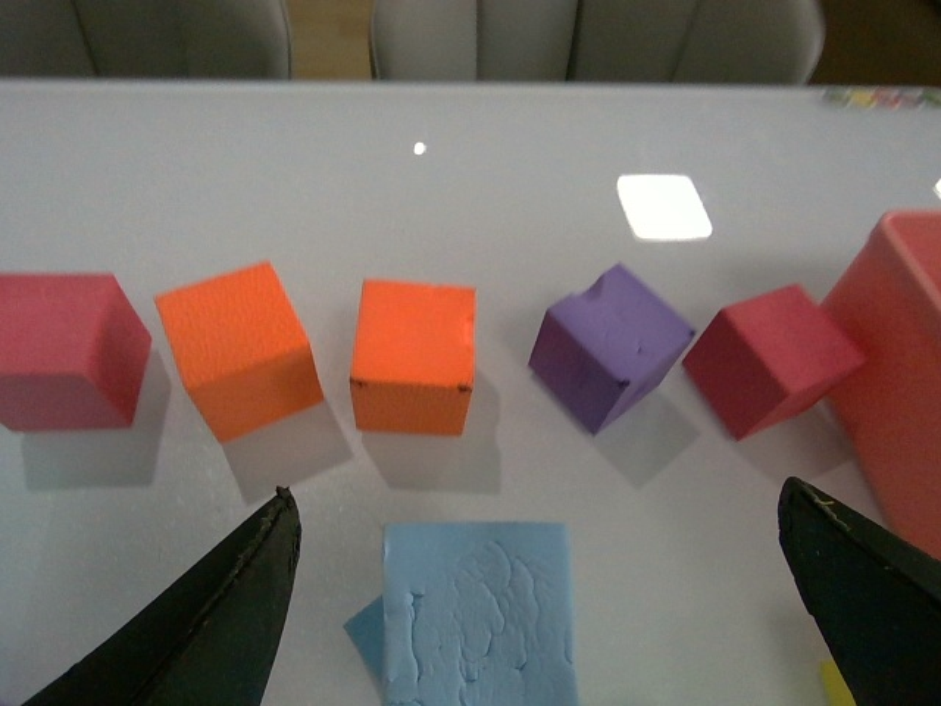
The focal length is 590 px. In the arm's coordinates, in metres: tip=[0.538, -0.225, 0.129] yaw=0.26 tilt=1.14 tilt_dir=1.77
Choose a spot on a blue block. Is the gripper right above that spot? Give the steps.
Blue block: at (478, 592)
Spot straight below the gripper: (457, 602)
Offset right in the image ≈ 0.007 m
Offset up in the image ≈ 0.002 m
Image right, in the arm's axes = (cos(yaw), sin(yaw)) = (cos(0.26), sin(0.26)) = (0.966, 0.257)
Image up, in the arm's axes = (-sin(yaw), cos(yaw)) = (-0.257, 0.966)
Move = offset right × image right + offset up × image up = 0.007 × (0.966, 0.257) + 0.002 × (-0.257, 0.966) = (0.006, 0.004) m
Goal = tip + move = (0.538, -0.225) + (0.006, 0.004) = (0.544, -0.221) m
Distance to move = √(0.006² + 0.004²) = 0.007 m
Lined up (within 0.02 m)? 0.007 < 0.02, so yes
